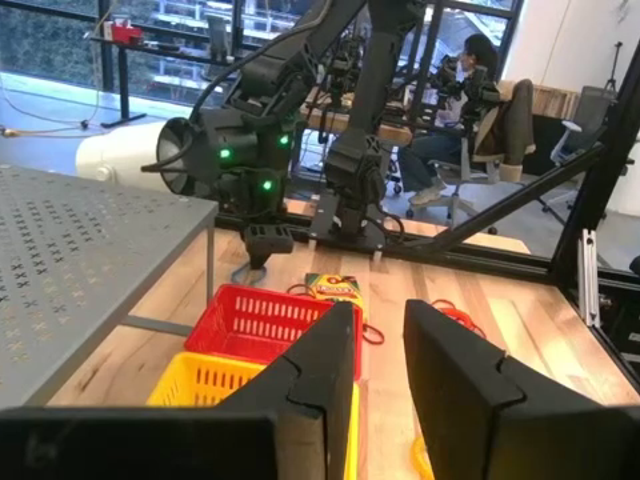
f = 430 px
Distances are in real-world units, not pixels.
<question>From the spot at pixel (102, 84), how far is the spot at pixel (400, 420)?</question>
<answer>~4.67 m</answer>
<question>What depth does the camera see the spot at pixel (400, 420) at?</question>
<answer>~0.40 m</answer>
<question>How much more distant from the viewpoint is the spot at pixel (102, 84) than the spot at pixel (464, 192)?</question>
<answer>~1.05 m</answer>
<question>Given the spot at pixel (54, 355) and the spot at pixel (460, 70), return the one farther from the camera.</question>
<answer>The spot at pixel (460, 70)</answer>
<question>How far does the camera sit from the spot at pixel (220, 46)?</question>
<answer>~3.68 m</answer>
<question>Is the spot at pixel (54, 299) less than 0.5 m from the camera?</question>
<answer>Yes</answer>
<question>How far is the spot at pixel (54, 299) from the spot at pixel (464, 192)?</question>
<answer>~3.18 m</answer>
